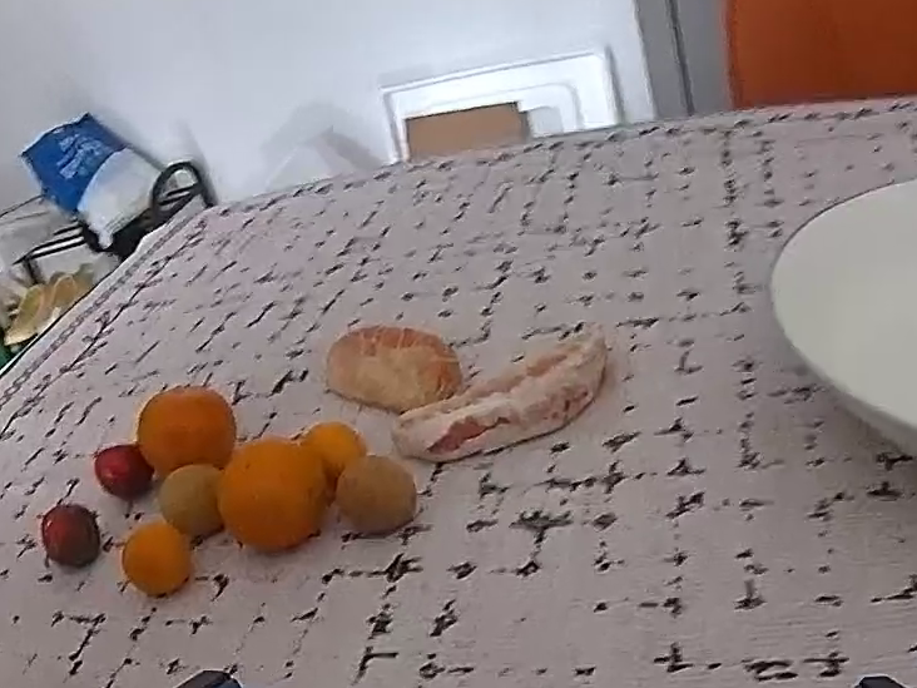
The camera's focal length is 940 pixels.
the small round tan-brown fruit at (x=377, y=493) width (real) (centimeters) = 3
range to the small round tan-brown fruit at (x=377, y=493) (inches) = 12
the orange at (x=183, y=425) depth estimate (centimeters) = 34
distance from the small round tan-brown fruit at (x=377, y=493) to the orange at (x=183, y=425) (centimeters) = 10
